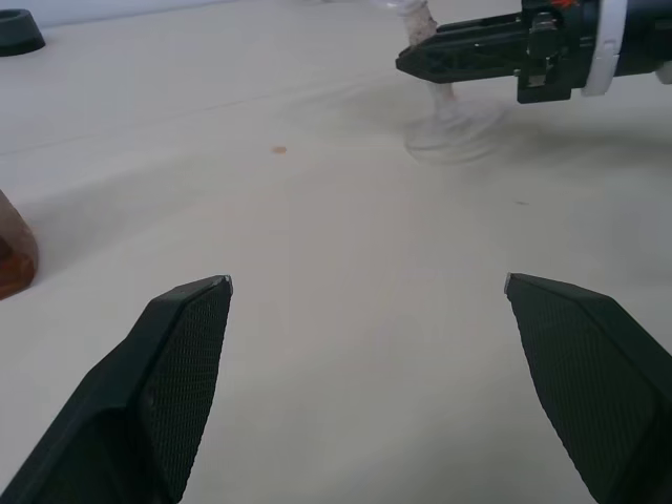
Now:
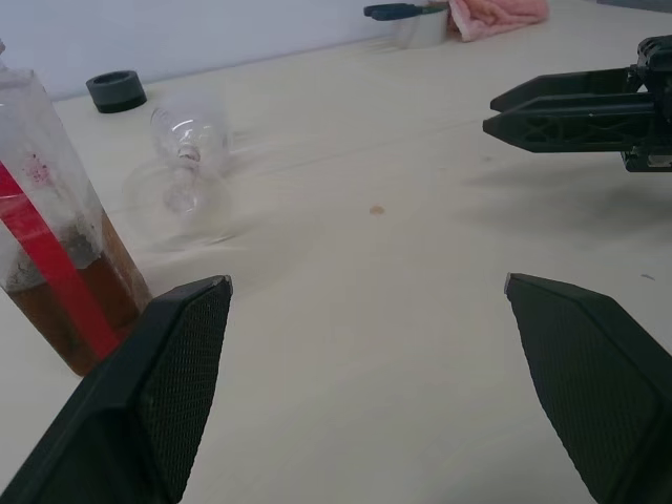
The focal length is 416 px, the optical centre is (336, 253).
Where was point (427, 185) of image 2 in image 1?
[331, 127]
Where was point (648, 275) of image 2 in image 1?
[519, 202]
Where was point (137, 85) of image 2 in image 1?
[31, 26]
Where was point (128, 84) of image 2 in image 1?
[20, 24]
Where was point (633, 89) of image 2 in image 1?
[512, 30]
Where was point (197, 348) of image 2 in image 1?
on the gripper
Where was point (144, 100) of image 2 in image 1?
[42, 44]
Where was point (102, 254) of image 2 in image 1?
out of view
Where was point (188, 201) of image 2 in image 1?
[83, 144]
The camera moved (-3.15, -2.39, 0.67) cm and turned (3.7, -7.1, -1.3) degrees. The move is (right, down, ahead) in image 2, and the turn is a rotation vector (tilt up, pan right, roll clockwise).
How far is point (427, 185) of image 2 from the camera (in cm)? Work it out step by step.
Match in image 1: (331, 127)
Lens distortion: small
Corrected for the turn = (331, 127) rotated by (-3.7, 7.1, 1.3) degrees = (385, 156)
Disparity in x = 385 - 427 = -42 px
Pixels from centre = 385 - 336 = 49 px
Depth = (focal length * move right - pixels from centre * move ahead) / disparity = (416 * (-3.15) - 49 * 0.67) / (-42) = (-1310.4 - 32.83) / (-42) = -1343.23 / (-42) = 32.0 cm
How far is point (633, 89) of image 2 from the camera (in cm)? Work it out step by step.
Match in image 1: (512, 30)
Lens distortion: small
Corrected for the turn = (512, 30) rotated by (-3.7, 7.1, 1.3) degrees = (574, 56)
Disparity in x = 574 - 633 = -59 px
Pixels from centre = 574 - 336 = 238 px
Depth = (focal length * move right - pixels from centre * move ahead) / disparity = (416 * (-3.15) - 238 * 0.67) / (-59) = (-1310.4 - 159.46) / (-59) = -1469.86 / (-59) = 24.9 cm
